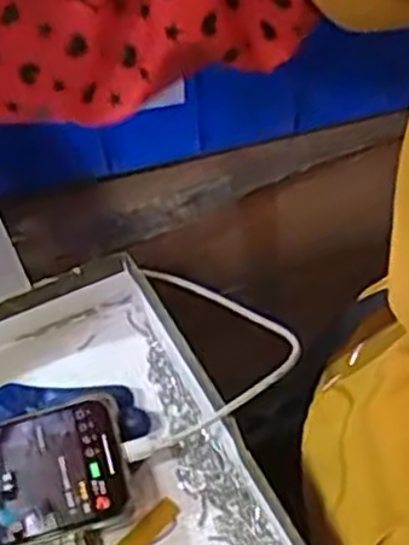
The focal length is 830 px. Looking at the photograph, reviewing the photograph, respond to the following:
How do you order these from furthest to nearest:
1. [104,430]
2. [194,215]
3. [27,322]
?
[194,215] > [27,322] > [104,430]

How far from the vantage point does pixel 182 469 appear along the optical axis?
1.474ft

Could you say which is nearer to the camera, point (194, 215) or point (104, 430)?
point (104, 430)

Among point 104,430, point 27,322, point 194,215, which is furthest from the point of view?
point 194,215

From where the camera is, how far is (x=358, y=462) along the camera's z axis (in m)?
0.44

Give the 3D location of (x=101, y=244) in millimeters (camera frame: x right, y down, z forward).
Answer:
(-116, -29, 945)

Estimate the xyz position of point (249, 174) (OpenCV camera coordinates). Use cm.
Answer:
(5.1, -10.9, 98.9)

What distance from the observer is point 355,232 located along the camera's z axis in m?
1.15

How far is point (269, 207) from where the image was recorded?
1.04 m

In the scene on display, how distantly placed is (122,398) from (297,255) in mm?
704

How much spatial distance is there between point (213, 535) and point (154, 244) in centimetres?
59.0

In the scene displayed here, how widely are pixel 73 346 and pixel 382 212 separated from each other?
0.69 meters

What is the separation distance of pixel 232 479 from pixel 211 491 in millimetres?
14

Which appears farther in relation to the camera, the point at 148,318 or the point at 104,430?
the point at 148,318

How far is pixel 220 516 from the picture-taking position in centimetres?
42.7

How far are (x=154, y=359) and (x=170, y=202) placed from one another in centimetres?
50.4

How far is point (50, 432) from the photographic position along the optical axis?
432 mm

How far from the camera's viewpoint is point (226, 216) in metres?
1.01

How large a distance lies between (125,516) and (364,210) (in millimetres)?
781

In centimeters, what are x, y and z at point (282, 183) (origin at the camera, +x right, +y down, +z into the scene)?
(9.0, -10.1, 101.3)

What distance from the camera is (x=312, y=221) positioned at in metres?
1.09

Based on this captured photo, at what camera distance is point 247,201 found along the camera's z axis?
3.312ft
